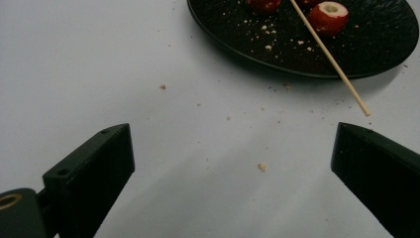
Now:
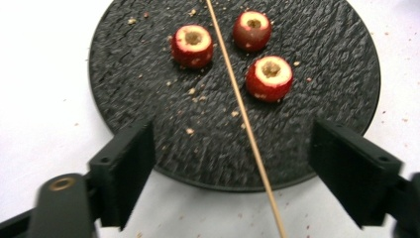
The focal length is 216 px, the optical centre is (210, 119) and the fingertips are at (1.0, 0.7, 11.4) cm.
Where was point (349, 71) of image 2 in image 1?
[390, 21]
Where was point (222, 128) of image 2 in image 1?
[292, 50]
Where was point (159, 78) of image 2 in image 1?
[239, 16]
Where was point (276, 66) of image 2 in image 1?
[335, 7]
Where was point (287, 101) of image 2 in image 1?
[341, 39]
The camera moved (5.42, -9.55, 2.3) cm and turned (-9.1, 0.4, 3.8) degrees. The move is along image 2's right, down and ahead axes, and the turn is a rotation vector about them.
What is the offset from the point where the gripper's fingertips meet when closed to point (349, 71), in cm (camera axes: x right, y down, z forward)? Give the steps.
Match in image 1: (390, 21)
Lens distortion: small
With the camera's turn undone = (390, 21) rotated by (9.1, -0.4, -3.8) degrees = (396, -37)
Parallax in y = -37 - 71 = -108 px
Pixels from centre = -37 - 119 = -156 px
Depth = (focal length * move down - pixels from centre * move ahead) / parallax = (216 * (-9.55) - (-156) * 2.3) / (-108) = (-2062.8 - (-358.8)) / (-108) = -1704 / (-108) = 15.8 cm
Right of the camera = (x - centre x) * depth / focal length = (349 - 210) * 15.8 / 216 = 10.2 cm
Down from the camera = (y - centre y) * depth / focal length = (71 - 119) * 15.8 / 216 = -3.5 cm
Offset = (right, down, depth) - fingertips = (10.2, -3.5, 15.8) - (1.0, 0.7, 11.4) = (9.2, -4.2, 4.4) cm
Between the fingers? no
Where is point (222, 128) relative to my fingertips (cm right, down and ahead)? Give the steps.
Match in image 1: (292, 50)
Lens distortion: small
With the camera's turn undone = (292, 50) rotated by (9.1, -0.4, -3.8) degrees = (290, 4)
Parallax in y = 4 - 128 = -124 px
Pixels from centre = 4 - 119 = -115 px
Depth = (focal length * move down - pixels from centre * move ahead) / parallax = (216 * (-9.55) - (-115) * 2.3) / (-124) = (-2062.8 - (-264.5)) / (-124) = -1798.3 / (-124) = 14.5 cm
Right of the camera = (x - centre x) * depth / focal length = (222 - 210) * 14.5 / 216 = 0.8 cm
Down from the camera = (y - centre y) * depth / focal length = (128 - 119) * 14.5 / 216 = 0.6 cm
Offset = (right, down, depth) - fingertips = (0.8, 0.6, 14.5) - (1.0, 0.7, 11.4) = (-0.2, -0.1, 3.1) cm
Between the fingers? no
